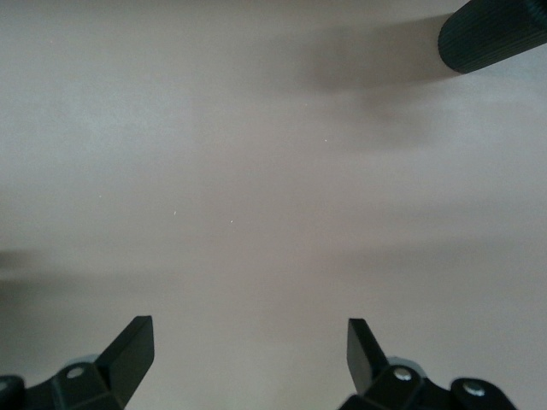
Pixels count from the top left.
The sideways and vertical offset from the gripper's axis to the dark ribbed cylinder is 26.5 cm to the right and 23.9 cm up.
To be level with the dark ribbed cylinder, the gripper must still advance 25.2 cm.
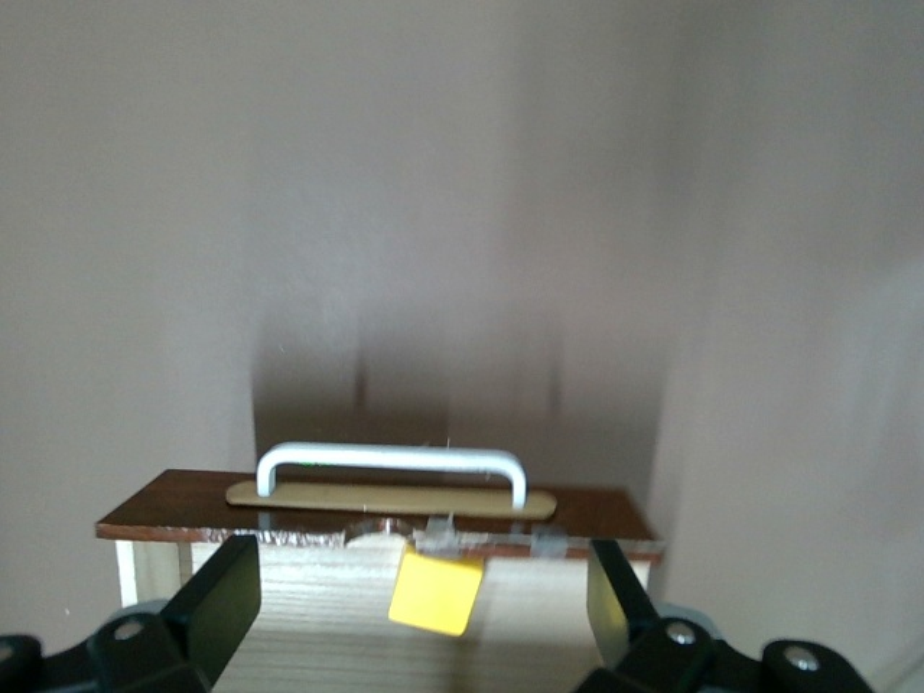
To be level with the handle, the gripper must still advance 19.2 cm.
